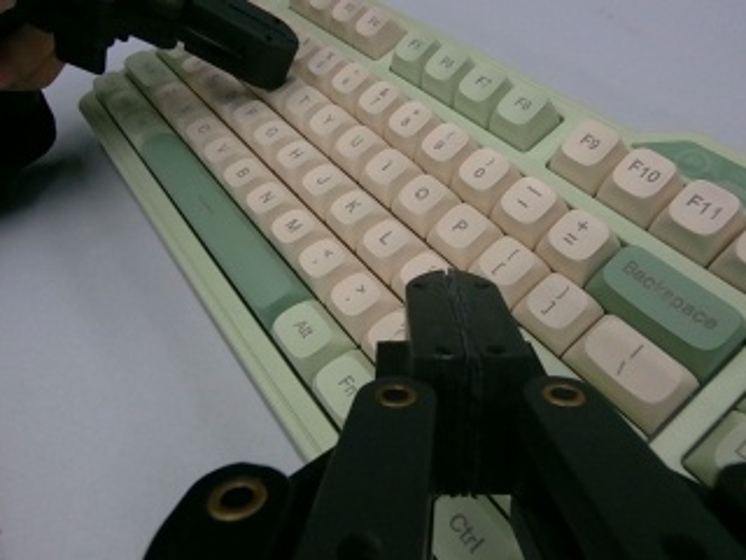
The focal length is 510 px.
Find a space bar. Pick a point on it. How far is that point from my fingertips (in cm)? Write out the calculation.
Where the fingertips would meet: at (442, 318), depth: about 11.2 cm
Space bar: at (271, 288), depth: about 15.7 cm
Forward = object depth - fingertip depth = 15.7 - 11.2 = 4.5 cm
Right of the fingertips: about -4.9 cm
Down from the fingertips: about -0.6 cm
Distance = sqrt(forward^2 + right^2 + down^2) = sqrt(4.5^2 + (-4.9)^2 + (-0.6)^2) = 6.7 cm
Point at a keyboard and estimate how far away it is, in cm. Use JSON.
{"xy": [695, 285], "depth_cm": 12.5}
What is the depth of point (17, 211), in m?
0.251
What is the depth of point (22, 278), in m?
0.224
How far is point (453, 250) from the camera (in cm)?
14.9
